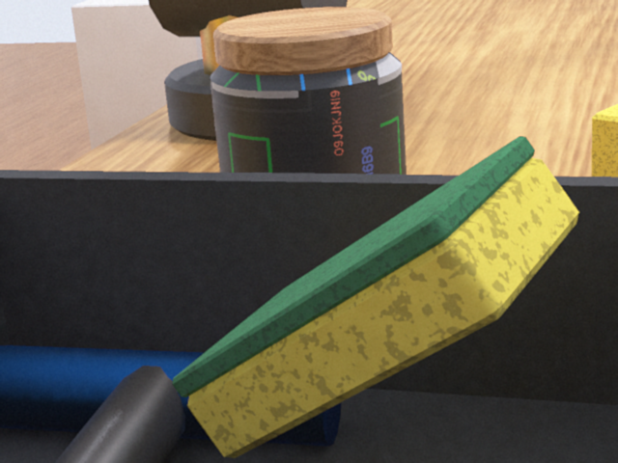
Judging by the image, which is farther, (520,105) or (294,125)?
(520,105)

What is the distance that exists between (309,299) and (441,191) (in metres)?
0.048

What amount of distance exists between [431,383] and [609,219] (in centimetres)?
8.0

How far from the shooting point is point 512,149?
271mm

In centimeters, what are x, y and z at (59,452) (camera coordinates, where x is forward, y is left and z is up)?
(34.8, 7.8, -6.9)

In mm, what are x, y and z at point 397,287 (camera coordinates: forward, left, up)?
(243, -19, -12)

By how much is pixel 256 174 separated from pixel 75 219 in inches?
2.60

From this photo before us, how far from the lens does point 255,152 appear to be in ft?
1.455

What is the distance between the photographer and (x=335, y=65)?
431mm

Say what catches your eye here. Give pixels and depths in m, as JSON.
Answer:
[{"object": "sponge", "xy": [382, 301], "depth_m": 0.246}]

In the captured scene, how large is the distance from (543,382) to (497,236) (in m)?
0.121

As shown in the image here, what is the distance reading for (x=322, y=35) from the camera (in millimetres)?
427

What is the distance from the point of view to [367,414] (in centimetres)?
35.6

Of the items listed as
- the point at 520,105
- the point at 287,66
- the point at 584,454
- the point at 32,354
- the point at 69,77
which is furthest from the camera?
the point at 69,77

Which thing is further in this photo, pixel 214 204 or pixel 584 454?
pixel 214 204

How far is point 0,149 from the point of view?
346.6 cm

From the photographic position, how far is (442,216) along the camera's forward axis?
0.774 feet

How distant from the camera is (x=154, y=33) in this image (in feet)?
8.751
